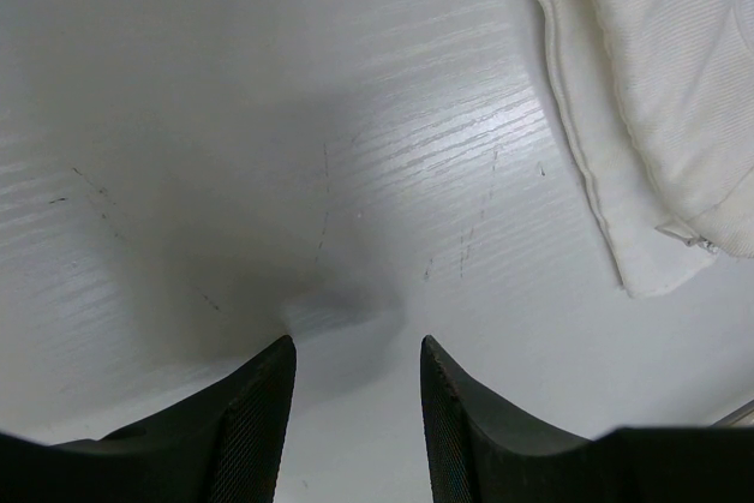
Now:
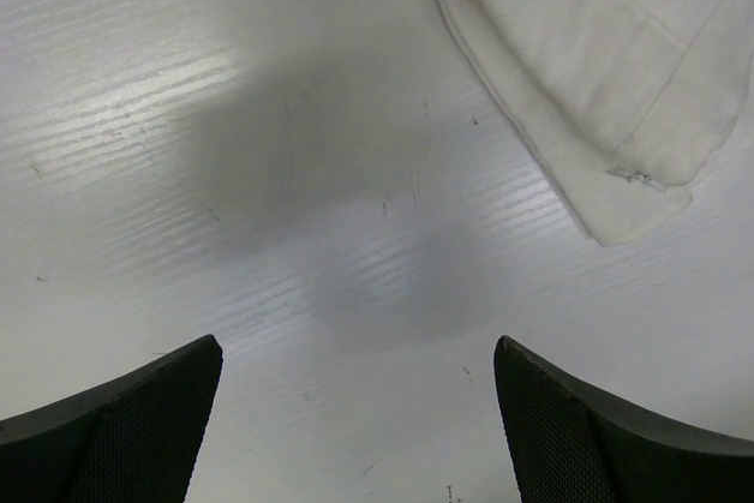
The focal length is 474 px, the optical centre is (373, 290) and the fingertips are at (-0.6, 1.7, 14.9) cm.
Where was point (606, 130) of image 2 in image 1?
[694, 199]
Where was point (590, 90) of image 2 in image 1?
[689, 157]
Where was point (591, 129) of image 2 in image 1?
[676, 195]
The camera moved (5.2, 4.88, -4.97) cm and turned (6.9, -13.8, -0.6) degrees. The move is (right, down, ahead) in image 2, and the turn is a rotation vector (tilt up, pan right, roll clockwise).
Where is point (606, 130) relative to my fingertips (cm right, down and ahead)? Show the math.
In image 1: (694, 199)
Lens distortion: small
With the camera's turn undone = (694, 199) rotated by (-6.9, 13.8, 0.6) degrees = (890, 248)
Parallax in x = 890 − 606 = 284 px
Pixels from centre = 890 − 373 = 517 px
Depth = (focal length × move right − pixels from centre × move ahead) ÷ parallax = (474 × 5.2 − 517 × (-4.97)) ÷ 284 = (2464.8 − (-2569.49)) ÷ 284 = 5034.29 ÷ 284 = 17.7 cm
Right of the camera ≈ 8.8 cm
Down from the camera ≈ -6.1 cm
From the fingertips = (right, down, depth) − fingertips = (8.8, -6.1, 17.7) − (-0.6, 1.7, 14.9) = (9.4, -7.8, 2.8) cm
Is that point where the fingertips would close? no
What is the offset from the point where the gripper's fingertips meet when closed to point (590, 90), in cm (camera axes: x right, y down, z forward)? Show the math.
In image 1: (689, 157)
Lens distortion: small
With the camera's turn undone = (689, 157) rotated by (-6.9, 13.8, 0.6) degrees = (877, 199)
Parallax in x = 877 − 590 = 287 px
Pixels from centre = 877 − 373 = 504 px
Depth = (focal length × move right − pixels from centre × move ahead) ÷ parallax = (474 × 5.2 − 504 × (-4.97)) ÷ 287 = (2464.8 − (-2504.88)) ÷ 287 = 4969.68 ÷ 287 = 17.3 cm
Right of the camera = (x − centre x) × depth ÷ focal length = (590 − 373) × 17.3 ÷ 474 = 7.9 cm
Down from the camera = (y − centre y) × depth ÷ focal length = (90 − 290) × 17.3 ÷ 474 = -7.3 cm
From the fingertips = (right, down, depth) − fingertips = (7.9, -7.3, 17.3) − (-0.6, 1.7, 14.9) = (8.5, -9.0, 2.4) cm
Is that point where the fingertips would close? no
